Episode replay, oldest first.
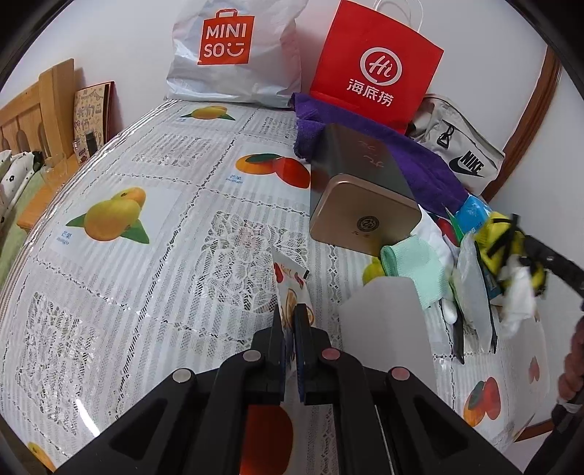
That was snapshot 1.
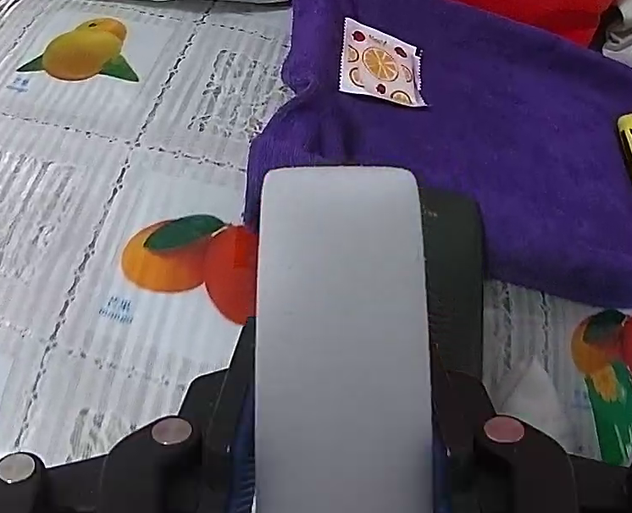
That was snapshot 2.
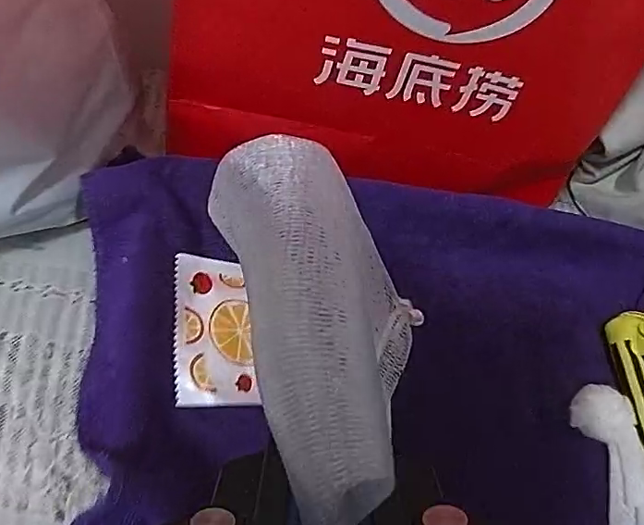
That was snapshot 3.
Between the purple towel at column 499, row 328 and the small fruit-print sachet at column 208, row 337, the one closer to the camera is the small fruit-print sachet.
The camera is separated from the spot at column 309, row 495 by 8.5 centimeters.
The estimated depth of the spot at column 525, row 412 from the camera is 25.9 centimeters.
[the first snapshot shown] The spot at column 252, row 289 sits 14.3 centimeters from the camera.
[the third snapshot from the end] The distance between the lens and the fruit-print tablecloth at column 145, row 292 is 12.1 centimeters.
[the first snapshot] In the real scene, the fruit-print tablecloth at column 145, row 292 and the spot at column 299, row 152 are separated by 20.5 centimeters, point to point.
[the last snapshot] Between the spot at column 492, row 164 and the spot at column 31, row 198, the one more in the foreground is the spot at column 31, row 198.
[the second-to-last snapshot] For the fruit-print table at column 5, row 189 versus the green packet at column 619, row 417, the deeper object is the fruit-print table.
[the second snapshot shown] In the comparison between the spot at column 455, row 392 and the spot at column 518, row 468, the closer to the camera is the spot at column 518, row 468.
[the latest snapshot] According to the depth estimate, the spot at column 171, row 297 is 22.5 centimeters from the camera.
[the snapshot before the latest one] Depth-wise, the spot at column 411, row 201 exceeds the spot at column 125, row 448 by 2.4 centimeters.
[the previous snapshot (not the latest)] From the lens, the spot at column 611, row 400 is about 20.1 centimeters away.
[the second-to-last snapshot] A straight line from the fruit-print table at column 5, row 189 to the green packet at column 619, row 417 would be 32.8 centimeters long.
